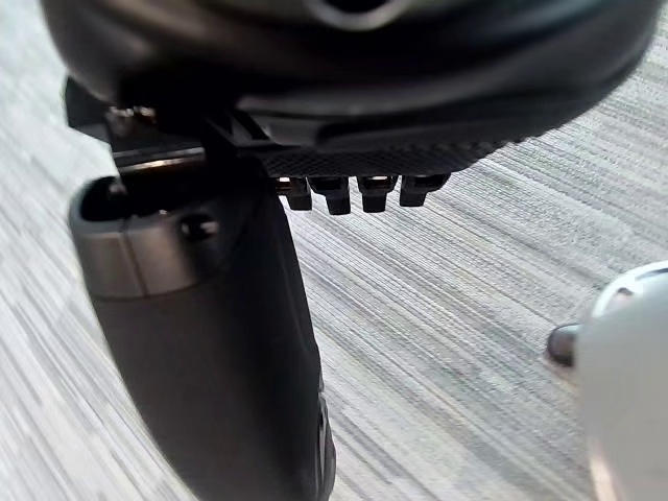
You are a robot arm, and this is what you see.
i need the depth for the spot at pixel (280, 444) About 0.065m.
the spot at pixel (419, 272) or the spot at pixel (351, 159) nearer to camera The spot at pixel (351, 159), it seems.
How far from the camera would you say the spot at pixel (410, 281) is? 0.594m.
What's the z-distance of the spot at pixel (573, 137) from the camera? I'd estimate 0.536m.
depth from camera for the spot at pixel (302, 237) 0.684m.
